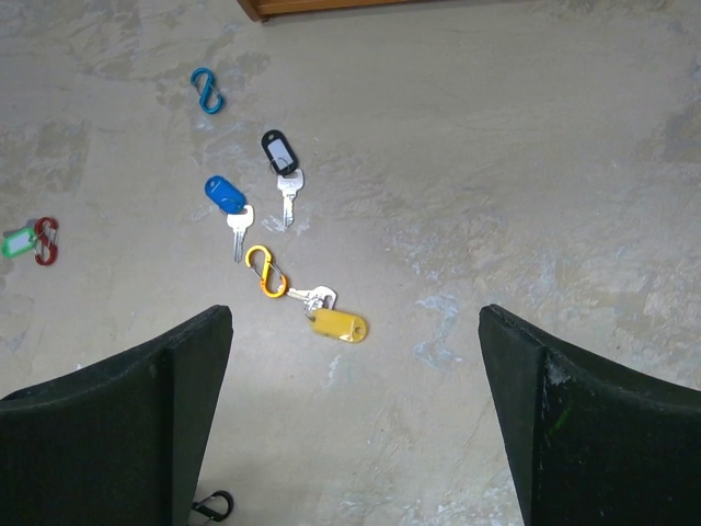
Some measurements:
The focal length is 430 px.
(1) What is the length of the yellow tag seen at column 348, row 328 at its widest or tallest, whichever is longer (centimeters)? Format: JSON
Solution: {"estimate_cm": 5}
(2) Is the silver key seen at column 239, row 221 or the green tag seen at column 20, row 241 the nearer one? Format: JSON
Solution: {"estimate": "silver key"}
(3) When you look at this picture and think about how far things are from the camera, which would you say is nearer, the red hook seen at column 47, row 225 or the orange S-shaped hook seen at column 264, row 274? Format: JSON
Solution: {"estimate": "orange S-shaped hook"}
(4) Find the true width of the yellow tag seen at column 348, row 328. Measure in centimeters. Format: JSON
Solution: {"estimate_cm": 2}
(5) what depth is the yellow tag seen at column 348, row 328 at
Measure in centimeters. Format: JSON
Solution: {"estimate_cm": 35}
